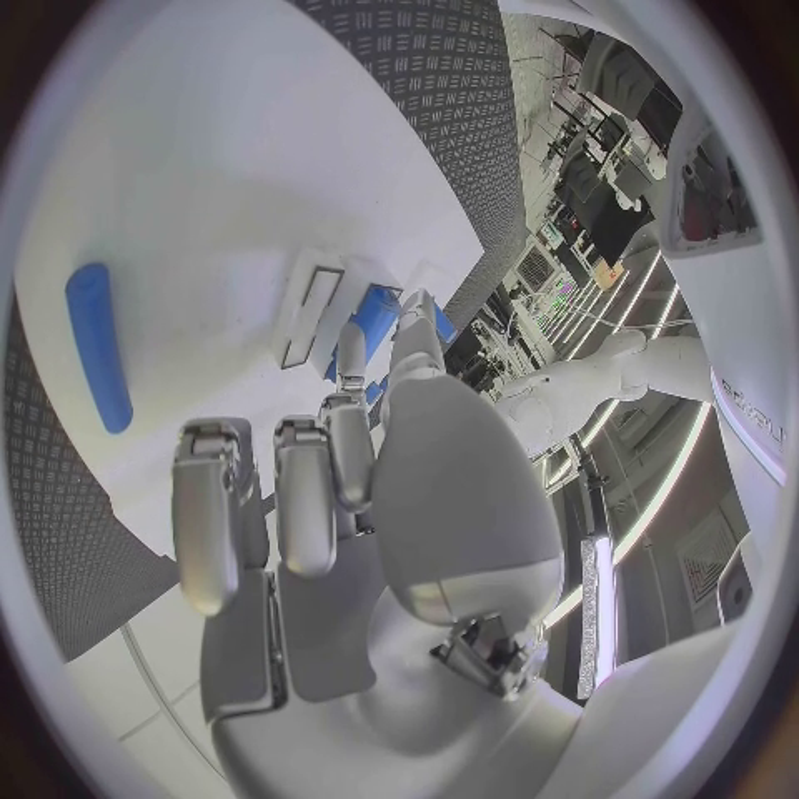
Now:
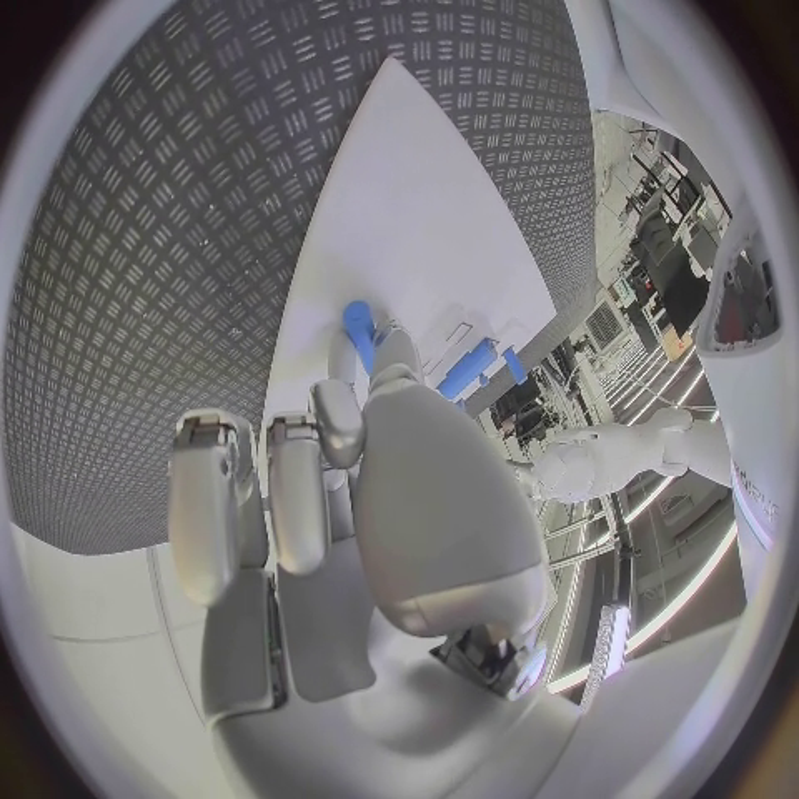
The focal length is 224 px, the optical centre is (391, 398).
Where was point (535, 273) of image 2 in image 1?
[442, 188]
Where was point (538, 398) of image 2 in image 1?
[480, 351]
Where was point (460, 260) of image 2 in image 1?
[286, 165]
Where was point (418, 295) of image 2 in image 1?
[228, 244]
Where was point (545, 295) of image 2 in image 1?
[464, 225]
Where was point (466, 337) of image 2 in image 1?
[346, 291]
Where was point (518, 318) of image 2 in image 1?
[433, 259]
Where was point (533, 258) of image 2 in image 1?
[433, 162]
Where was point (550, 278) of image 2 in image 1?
[467, 200]
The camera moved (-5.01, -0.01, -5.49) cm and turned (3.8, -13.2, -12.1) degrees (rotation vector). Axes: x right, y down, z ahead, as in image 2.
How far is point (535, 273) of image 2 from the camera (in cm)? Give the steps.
Same point in image 1: (442, 188)
Lens distortion: too large to triangulate
Depth by eye ≈ 17.5 cm
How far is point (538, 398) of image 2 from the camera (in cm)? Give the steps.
Same point in image 1: (480, 351)
Lens distortion: too large to triangulate
Depth by eye ≈ 159.1 cm
